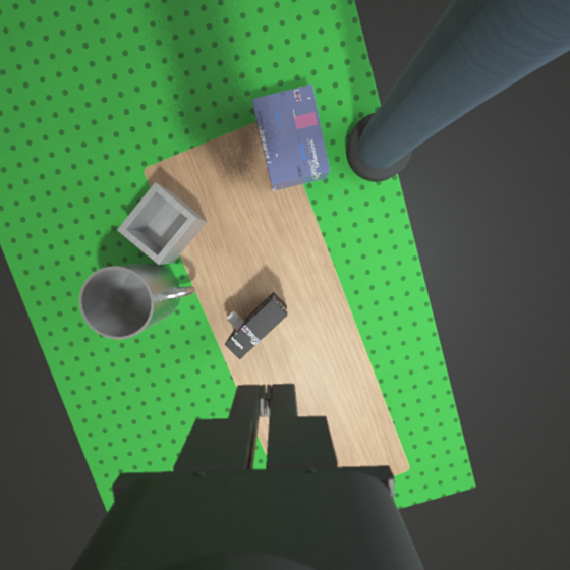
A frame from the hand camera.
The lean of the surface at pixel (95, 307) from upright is 0 deg.
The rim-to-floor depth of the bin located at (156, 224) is 4.7 cm.
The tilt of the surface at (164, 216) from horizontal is 1 deg.
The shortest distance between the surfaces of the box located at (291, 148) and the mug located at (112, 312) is 17.2 cm.
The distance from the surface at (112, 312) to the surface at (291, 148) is 32.7 cm.
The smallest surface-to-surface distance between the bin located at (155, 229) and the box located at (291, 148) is 10.6 cm.
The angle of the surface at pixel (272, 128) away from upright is 90 deg.
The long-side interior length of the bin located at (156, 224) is 6.3 cm.
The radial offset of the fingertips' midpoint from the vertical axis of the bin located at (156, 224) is 19.1 cm.
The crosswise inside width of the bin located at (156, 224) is 5.2 cm.
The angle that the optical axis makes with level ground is 84 deg.
